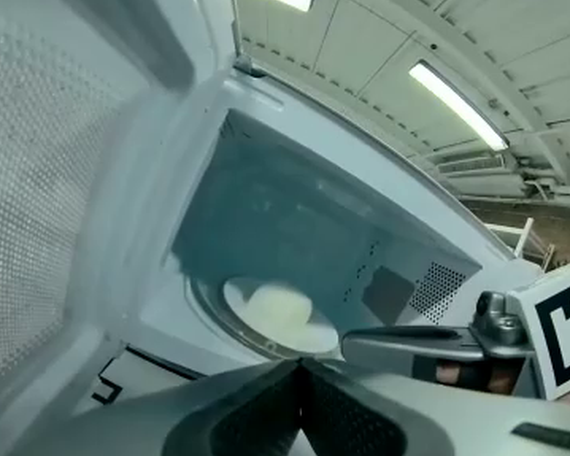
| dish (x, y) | x=278, y=309 |
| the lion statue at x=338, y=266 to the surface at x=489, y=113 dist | not in this picture |
